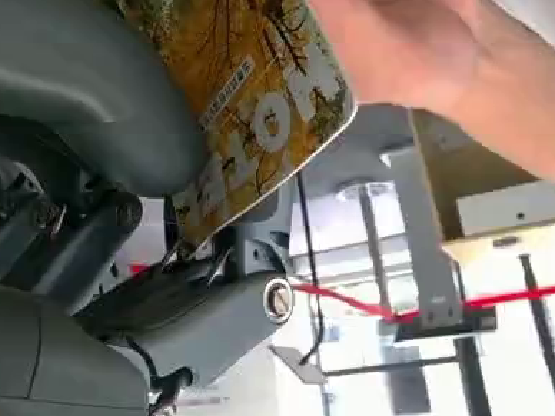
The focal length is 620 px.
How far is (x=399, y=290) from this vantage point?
3899 mm

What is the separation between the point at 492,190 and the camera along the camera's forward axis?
93.40 inches

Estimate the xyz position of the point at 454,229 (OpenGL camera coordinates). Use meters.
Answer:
(0.664, -0.079, -2.430)

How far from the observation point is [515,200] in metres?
2.31

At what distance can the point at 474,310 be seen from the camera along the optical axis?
3.28 metres

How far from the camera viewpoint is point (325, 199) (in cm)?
416.7

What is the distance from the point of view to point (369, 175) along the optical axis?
380.0 centimetres

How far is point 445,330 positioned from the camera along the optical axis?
316.4 cm

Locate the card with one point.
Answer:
[222,52]

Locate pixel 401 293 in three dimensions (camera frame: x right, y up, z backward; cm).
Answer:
(74.3, -52.0, -389.3)

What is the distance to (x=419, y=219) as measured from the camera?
327.2cm
